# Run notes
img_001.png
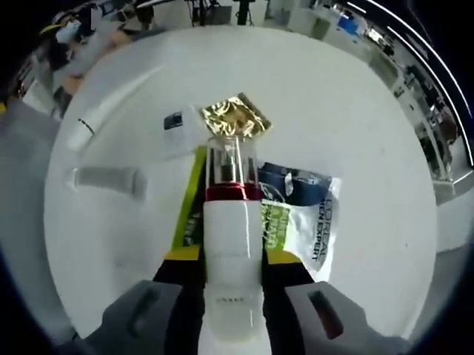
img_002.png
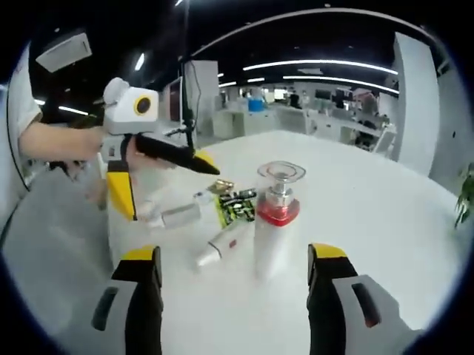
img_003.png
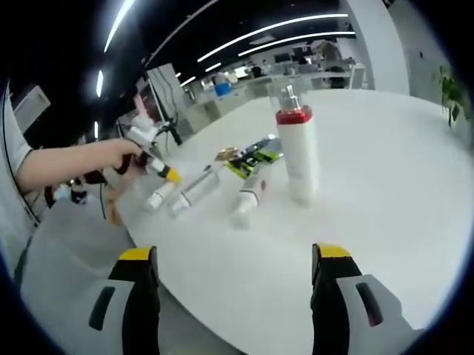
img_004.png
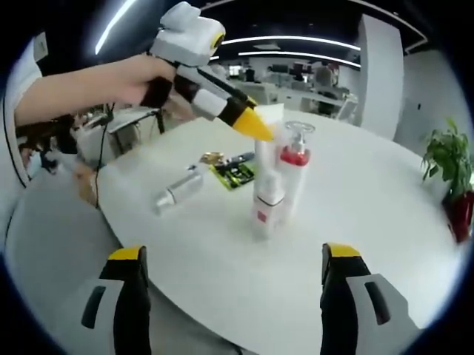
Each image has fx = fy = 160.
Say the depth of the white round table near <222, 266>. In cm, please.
20.4 cm

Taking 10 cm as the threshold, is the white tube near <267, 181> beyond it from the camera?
yes

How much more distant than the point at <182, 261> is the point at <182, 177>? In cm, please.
18.4 cm

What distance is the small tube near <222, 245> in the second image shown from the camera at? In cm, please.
23.1 cm

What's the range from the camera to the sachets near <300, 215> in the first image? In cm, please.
14.0 cm

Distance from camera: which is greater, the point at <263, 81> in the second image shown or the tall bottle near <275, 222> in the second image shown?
the point at <263, 81> in the second image shown

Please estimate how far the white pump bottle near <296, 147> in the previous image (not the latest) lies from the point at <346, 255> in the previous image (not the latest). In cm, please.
12.5 cm

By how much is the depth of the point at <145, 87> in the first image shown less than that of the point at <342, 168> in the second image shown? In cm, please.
33.3 cm

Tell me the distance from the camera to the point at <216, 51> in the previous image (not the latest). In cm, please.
384.9 cm

